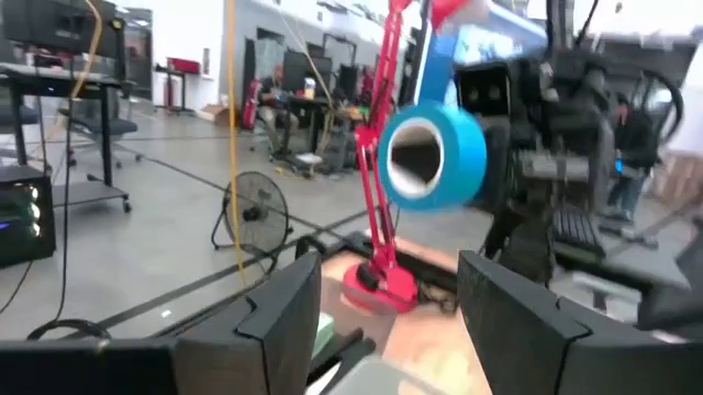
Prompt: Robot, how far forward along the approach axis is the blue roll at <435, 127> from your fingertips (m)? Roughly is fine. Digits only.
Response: 0.10

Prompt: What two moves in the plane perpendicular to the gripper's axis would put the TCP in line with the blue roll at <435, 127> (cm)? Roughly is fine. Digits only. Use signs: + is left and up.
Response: [-3, 3]

